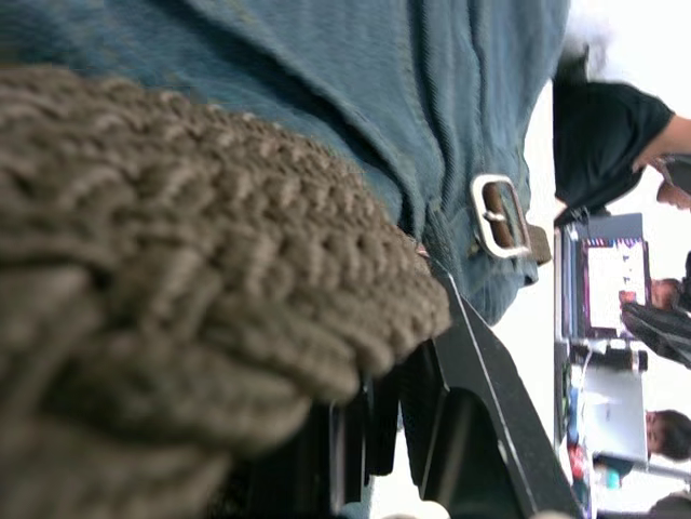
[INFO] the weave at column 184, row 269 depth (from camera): 5.1 centimeters
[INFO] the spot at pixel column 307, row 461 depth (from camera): 5.6 centimeters
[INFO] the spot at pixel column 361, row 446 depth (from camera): 6.3 centimeters
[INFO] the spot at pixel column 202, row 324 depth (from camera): 5.0 centimeters
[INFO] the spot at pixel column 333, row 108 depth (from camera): 10.6 centimeters
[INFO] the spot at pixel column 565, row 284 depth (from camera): 61.6 centimeters
